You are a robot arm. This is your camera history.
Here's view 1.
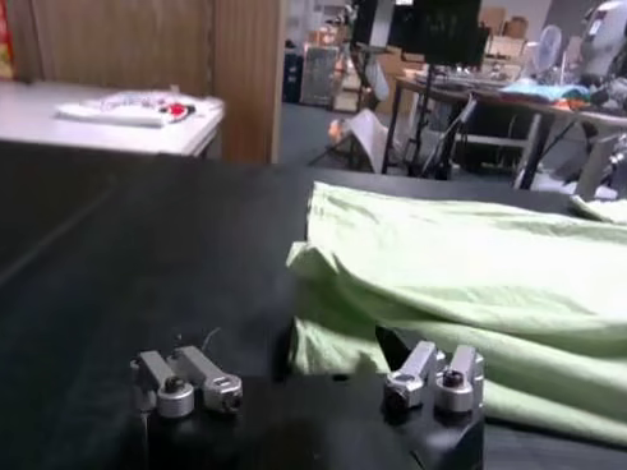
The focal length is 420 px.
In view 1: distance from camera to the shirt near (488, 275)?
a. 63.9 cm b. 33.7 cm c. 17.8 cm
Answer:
b. 33.7 cm
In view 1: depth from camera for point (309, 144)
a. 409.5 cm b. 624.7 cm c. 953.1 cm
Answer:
a. 409.5 cm
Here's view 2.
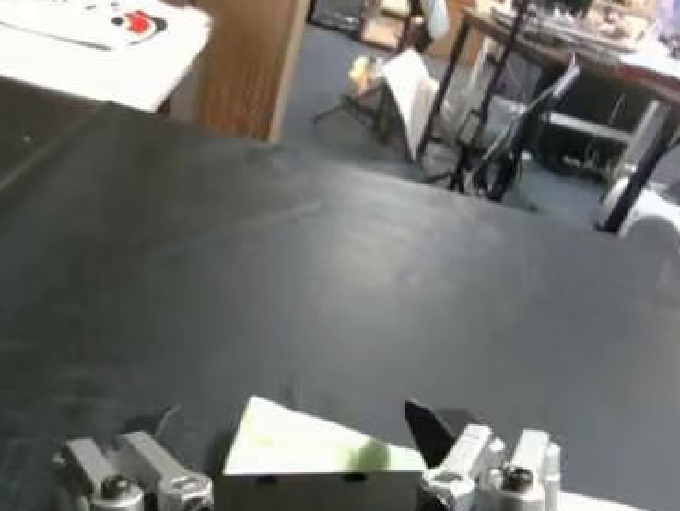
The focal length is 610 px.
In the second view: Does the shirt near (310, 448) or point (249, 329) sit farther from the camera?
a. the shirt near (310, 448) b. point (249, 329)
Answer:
b. point (249, 329)
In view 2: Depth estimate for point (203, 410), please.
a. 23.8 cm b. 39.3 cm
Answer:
a. 23.8 cm
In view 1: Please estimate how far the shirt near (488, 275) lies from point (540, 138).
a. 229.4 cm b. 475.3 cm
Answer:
a. 229.4 cm
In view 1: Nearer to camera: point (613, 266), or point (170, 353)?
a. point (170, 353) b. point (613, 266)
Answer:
a. point (170, 353)
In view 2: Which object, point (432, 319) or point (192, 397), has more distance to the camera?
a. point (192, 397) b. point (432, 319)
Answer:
b. point (432, 319)
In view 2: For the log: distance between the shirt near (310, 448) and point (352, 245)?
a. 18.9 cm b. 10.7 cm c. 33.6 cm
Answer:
a. 18.9 cm
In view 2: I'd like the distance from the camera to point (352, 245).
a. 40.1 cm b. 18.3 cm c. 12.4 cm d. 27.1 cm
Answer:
a. 40.1 cm
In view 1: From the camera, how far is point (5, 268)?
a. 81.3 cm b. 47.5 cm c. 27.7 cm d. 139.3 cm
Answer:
c. 27.7 cm
